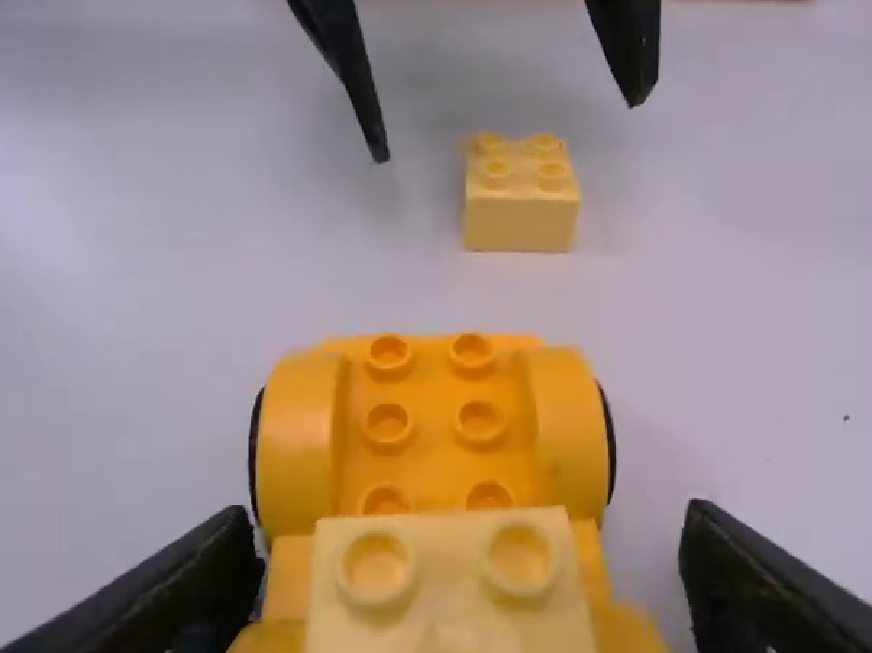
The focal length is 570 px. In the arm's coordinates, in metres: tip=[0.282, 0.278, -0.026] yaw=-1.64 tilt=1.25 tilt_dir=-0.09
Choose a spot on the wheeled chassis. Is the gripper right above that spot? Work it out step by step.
Wheeled chassis: pixel (433, 409)
Spot straight below the gripper: (469, 534)
Offset right in the picture ≈ -0.006 m
Offset up in the picture ≈ 0.019 m
Picture right, in the arm's axes = (cos(yaw), sin(yaw)) = (cos(-1.64), sin(-1.64)) = (-0.069, -0.998)
Picture up, in the arm's axes = (-sin(yaw), cos(yaw)) = (0.998, -0.069)
Move = offset right × picture right + offset up × picture up = -0.006 × (-0.069, -0.998) + 0.019 × (0.998, -0.069) = (0.019, 0.005) m
Target = tip + move = (0.282, 0.278) + (0.019, 0.005) = (0.301, 0.283) m
Length of the move = √(0.019² + 0.005²) = 0.01965 m
Lined up (within 0.02 m)? 0.01965 < 0.02, so yes
